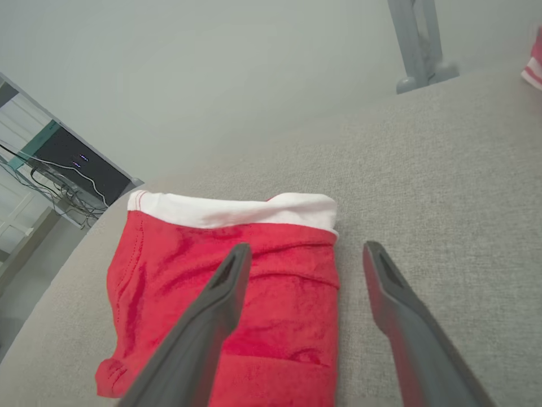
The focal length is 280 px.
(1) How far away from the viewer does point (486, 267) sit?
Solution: Depth: 131 mm.
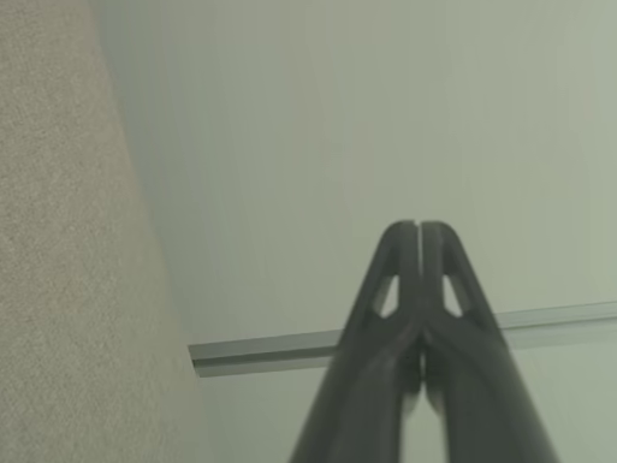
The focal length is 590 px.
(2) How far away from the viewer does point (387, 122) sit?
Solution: Depth: 696 mm.
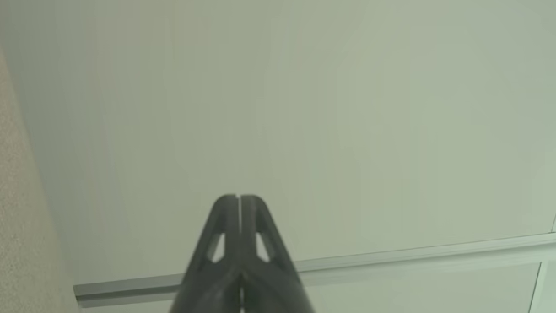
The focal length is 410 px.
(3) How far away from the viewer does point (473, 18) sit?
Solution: Depth: 702 mm.
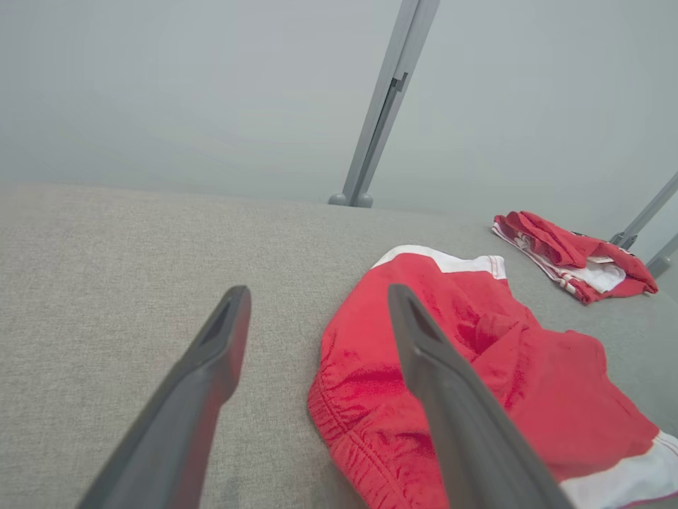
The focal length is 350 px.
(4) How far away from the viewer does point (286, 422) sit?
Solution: Depth: 214 mm.
